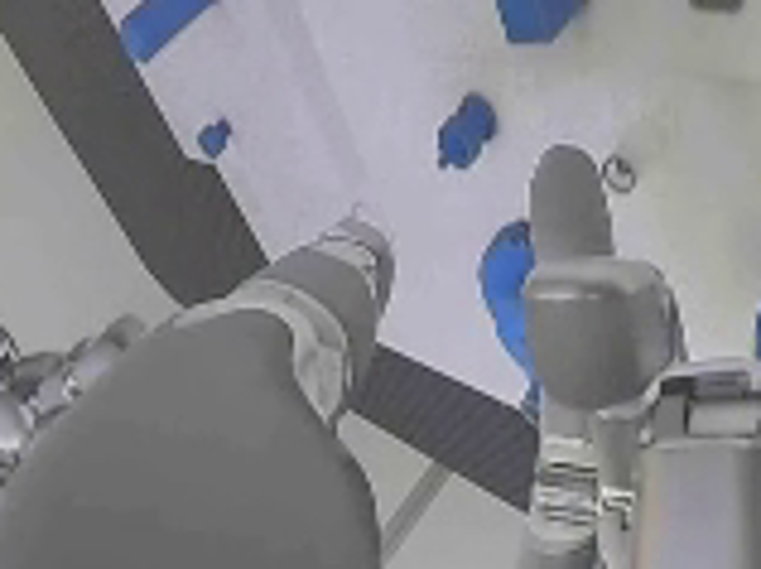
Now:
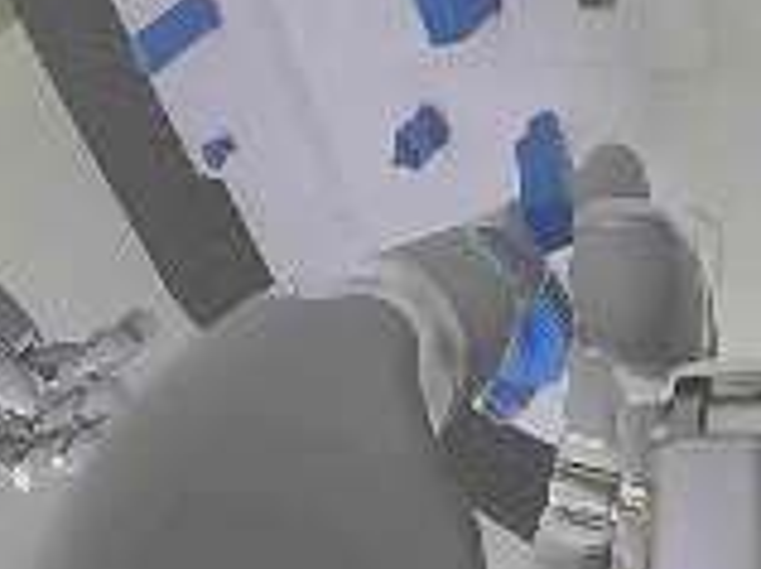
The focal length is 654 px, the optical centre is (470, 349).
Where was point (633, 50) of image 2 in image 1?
[755, 61]
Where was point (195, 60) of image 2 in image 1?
[188, 41]
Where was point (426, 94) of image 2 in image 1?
[478, 88]
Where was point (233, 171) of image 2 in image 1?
[231, 160]
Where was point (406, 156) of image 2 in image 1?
[453, 156]
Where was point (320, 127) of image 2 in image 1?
[337, 114]
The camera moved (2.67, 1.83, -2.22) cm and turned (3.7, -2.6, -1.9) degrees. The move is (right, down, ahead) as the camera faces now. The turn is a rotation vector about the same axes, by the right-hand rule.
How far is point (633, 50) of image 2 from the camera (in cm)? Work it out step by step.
In image 1: (755, 61)
Lens distortion: too large to triangulate
Depth: about 14.3 cm
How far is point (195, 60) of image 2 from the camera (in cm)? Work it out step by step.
In image 1: (188, 41)
Lens distortion: too large to triangulate
Depth: about 28.9 cm
